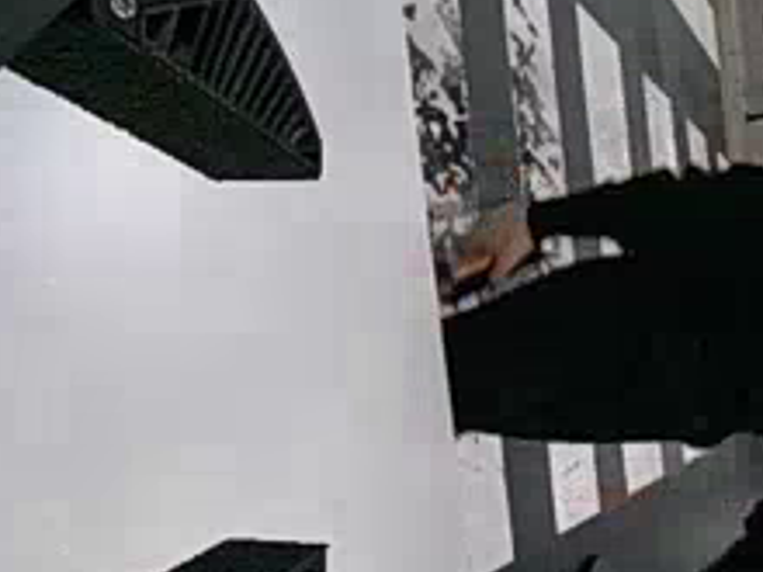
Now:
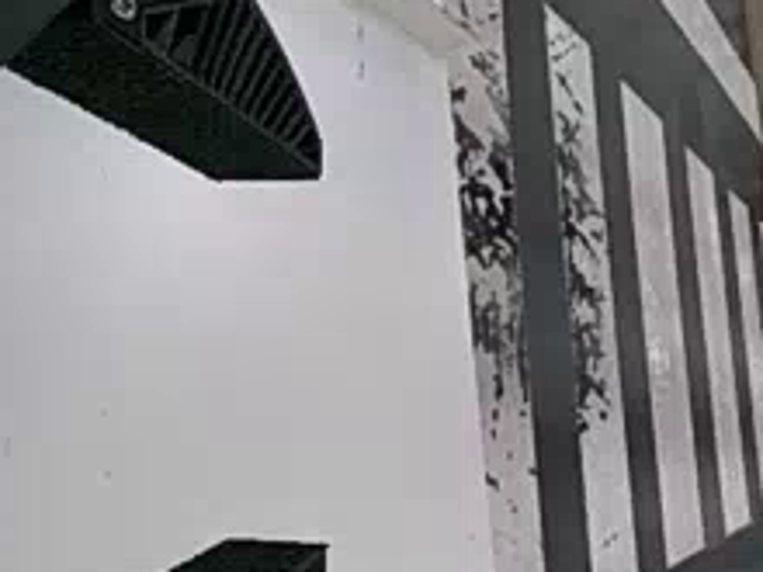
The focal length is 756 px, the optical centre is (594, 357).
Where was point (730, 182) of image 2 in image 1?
[688, 111]
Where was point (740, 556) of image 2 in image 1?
[696, 483]
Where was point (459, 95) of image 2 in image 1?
[409, 12]
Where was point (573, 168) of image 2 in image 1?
[529, 93]
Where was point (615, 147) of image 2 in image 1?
[571, 72]
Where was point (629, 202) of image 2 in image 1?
[586, 130]
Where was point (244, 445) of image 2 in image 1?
[202, 353]
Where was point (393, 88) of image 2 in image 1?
out of view
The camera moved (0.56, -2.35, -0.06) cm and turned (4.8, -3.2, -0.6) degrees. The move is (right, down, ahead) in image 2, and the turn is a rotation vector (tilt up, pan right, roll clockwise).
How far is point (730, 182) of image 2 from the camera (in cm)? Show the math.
Same point in image 1: (688, 111)
Lens distortion: small
Without the rotation = (688, 111) rotated by (-4.8, 3.2, 0.6) degrees = (731, 179)
Shift in y = 179 - 182 = -3 px, too small to triangulate
Depth by eye ~ 526.4 cm
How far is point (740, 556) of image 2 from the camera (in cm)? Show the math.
Same point in image 1: (696, 483)
Lens distortion: small
Without the rotation = (696, 483) rotated by (-4.8, 3.2, 0.6) degrees = (740, 552)
Shift in y = 552 - 556 = -4 px, too small to triangulate
Depth by eye ~ 430.4 cm
